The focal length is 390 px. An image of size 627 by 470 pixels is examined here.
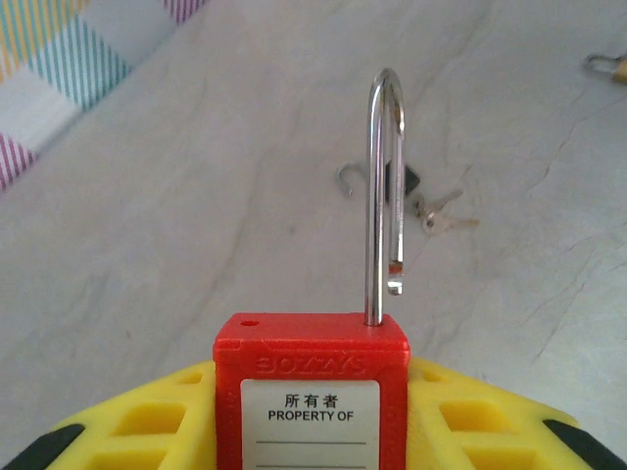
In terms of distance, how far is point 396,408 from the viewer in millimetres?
75

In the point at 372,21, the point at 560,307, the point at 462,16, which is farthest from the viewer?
the point at 372,21

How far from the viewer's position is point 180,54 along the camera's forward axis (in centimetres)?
48.5

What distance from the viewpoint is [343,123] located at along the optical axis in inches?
14.12

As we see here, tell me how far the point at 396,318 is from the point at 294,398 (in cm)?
21.7

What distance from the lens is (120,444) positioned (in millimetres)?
58

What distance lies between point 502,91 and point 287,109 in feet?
0.64

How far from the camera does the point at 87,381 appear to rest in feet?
1.14

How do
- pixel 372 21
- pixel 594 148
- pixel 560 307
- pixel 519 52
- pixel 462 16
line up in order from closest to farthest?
pixel 560 307 < pixel 594 148 < pixel 519 52 < pixel 462 16 < pixel 372 21

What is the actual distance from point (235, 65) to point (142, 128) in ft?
0.44

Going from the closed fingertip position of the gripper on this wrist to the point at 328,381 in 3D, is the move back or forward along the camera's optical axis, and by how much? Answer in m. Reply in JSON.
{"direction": "back", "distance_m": 0.019}

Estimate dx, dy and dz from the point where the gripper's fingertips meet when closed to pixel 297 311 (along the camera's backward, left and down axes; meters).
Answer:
(-0.213, 0.009, 0.025)

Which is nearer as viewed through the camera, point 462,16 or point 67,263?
point 462,16

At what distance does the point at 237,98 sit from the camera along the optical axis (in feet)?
1.38

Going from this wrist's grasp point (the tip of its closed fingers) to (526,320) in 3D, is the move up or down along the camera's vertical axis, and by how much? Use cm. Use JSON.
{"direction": "down", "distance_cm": 2.0}

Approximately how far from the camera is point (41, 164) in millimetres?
499

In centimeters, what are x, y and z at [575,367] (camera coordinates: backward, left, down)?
(-23.2, -16.3, 8.0)

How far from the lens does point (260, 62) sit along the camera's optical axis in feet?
1.41

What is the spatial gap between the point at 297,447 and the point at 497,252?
242mm

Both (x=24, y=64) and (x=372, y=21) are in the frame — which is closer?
(x=372, y=21)

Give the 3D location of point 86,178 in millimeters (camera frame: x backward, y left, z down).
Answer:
(-456, 264, -69)

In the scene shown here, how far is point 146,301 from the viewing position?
359mm

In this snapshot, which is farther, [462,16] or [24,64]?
[24,64]

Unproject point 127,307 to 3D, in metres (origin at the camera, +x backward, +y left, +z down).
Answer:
(-0.364, 0.171, 0.068)

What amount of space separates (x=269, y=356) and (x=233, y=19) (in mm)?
506

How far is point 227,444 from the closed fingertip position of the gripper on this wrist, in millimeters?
25

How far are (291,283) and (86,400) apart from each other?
0.22 m
